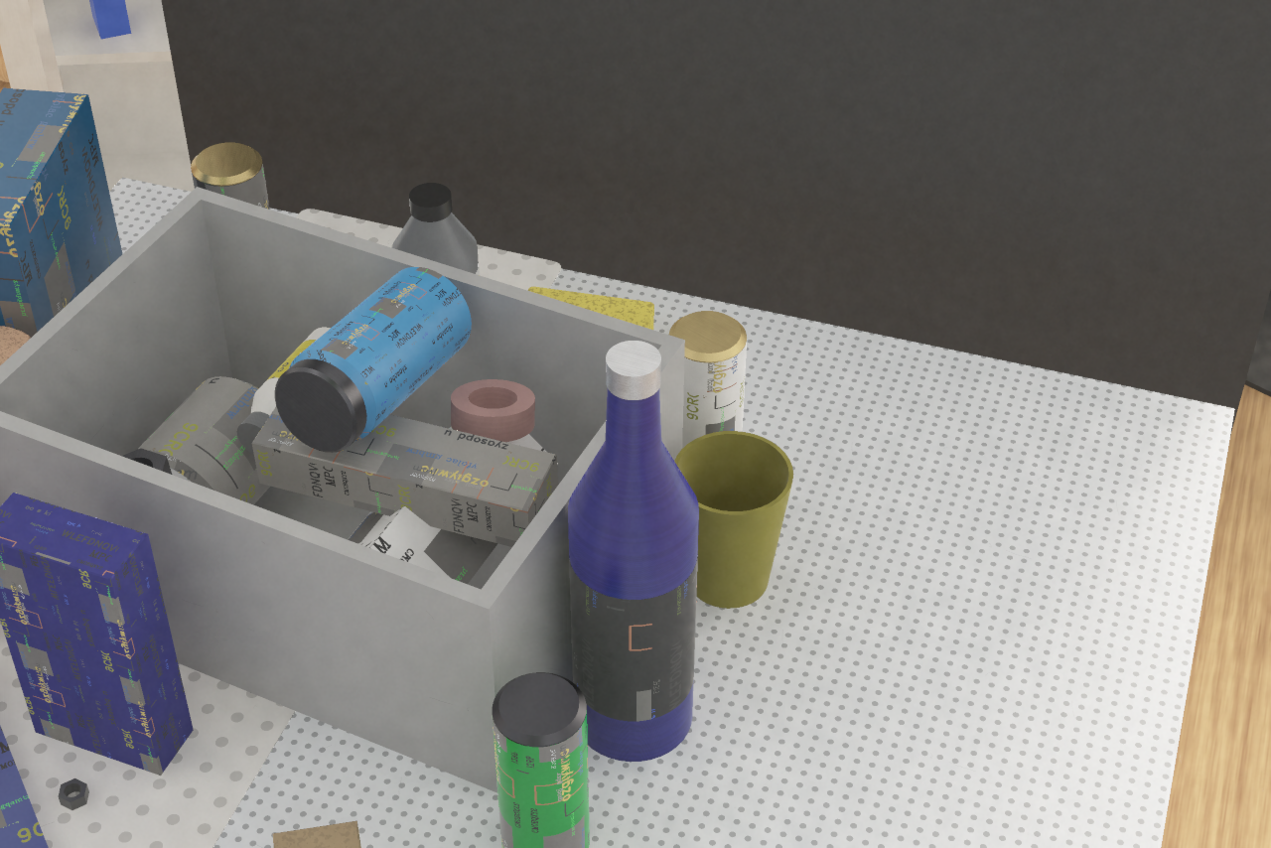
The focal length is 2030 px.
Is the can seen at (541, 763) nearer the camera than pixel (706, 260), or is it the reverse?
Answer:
the can seen at (541, 763)
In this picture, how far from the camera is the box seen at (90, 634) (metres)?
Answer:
1.18 m
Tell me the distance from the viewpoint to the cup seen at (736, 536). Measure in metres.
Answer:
1.31 m
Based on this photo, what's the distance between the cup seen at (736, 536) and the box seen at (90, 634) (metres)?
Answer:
0.41 m
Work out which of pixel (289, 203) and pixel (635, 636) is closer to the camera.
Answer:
pixel (635, 636)
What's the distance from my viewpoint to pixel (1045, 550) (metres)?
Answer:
1.41 m
